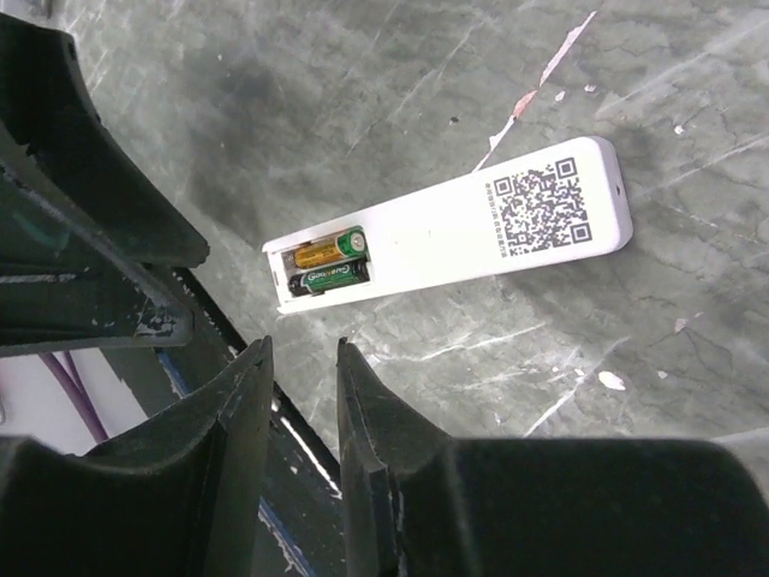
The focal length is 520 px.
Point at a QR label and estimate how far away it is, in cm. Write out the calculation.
Pixel: (537, 207)
Opposite edges: (493, 219), (582, 198)
Size in pixels = √((582 − 493)² + (219 − 198)²) = 91 px
Real size ≈ 2.7 cm
Depth = focal length × real size / size in pixels = 520 × 2.7 / 91 = 15.4 cm
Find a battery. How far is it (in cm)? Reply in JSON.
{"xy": [340, 275], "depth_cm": 22.0}
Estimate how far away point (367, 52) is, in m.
0.214
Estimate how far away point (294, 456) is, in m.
0.290
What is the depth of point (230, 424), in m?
0.087
